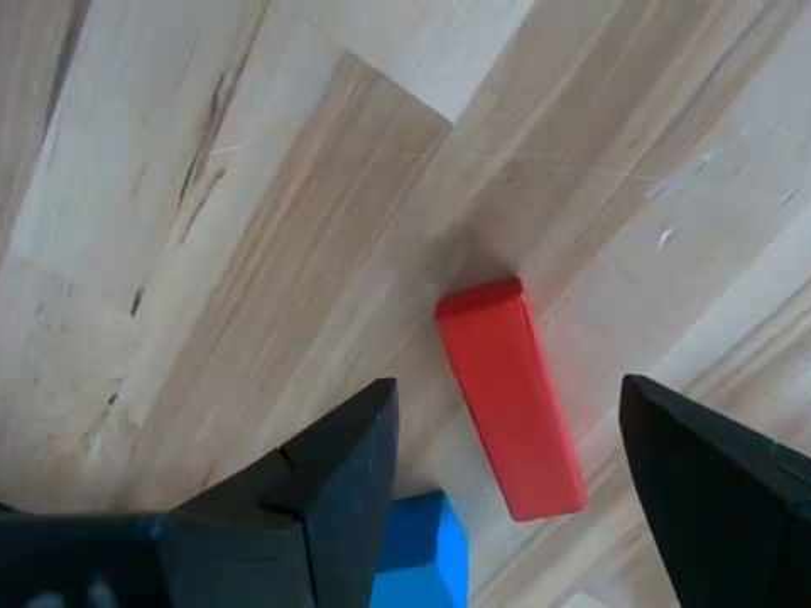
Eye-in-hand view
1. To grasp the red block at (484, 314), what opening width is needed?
0.024 m
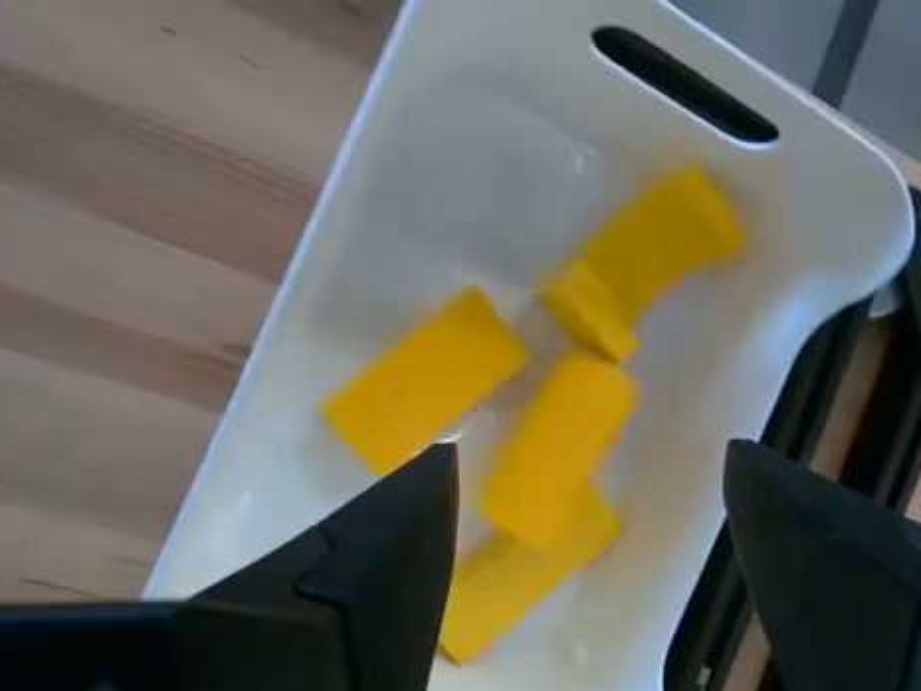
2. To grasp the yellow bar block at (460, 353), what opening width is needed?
0.030 m
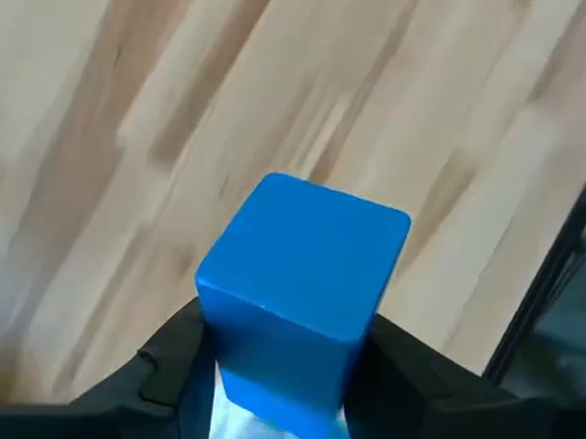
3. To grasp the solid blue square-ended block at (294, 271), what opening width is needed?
0.029 m
